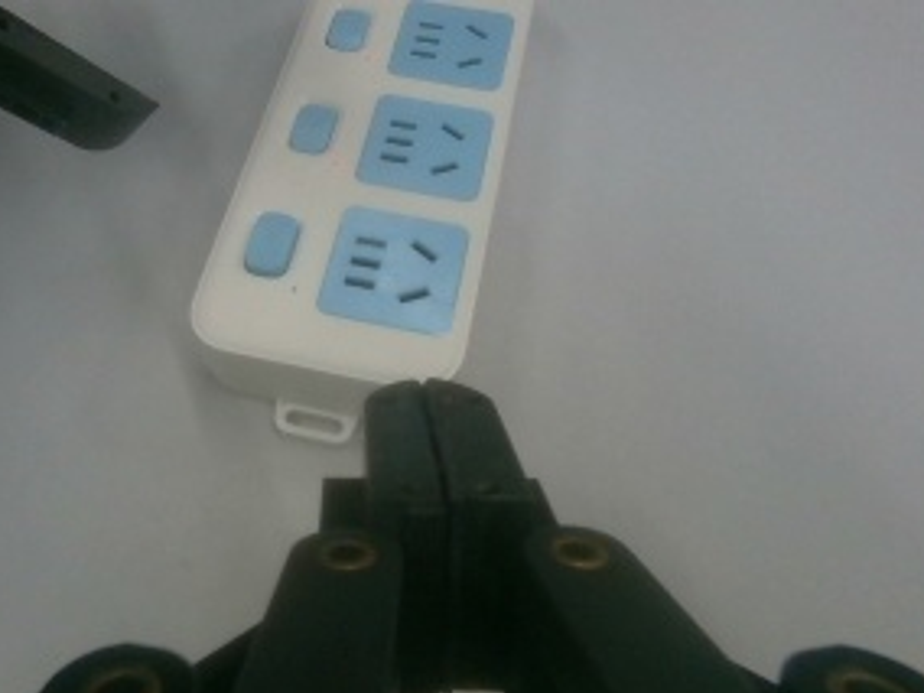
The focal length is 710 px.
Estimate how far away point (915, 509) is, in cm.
18.6
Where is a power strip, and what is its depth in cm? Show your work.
Position in the image: (333, 300)
Endpoints: (237, 183), (486, 232)
Apparent span = sqrt((486 - 237)^2 + (232 - 183)^2) = 254 px
True span: about 7.0 cm
Distance from the camera = focal length * true span / apparent span = 710 * 7.0 / 254 = 19.6 cm
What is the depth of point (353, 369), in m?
0.172
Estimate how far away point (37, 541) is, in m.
0.184
